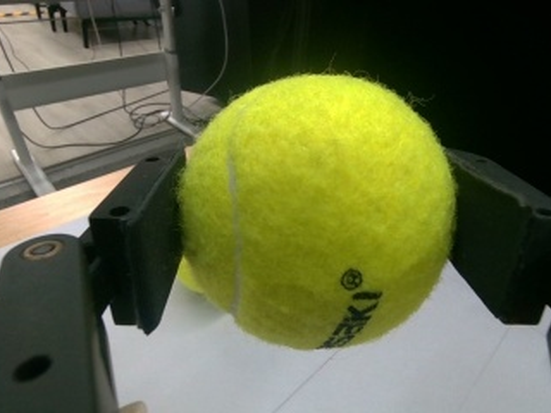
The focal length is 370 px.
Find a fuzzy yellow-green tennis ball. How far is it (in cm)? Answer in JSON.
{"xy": [315, 188], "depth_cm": 7.6}
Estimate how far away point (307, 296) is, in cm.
8.3
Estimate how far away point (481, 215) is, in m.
0.091
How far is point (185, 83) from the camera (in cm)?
220.1
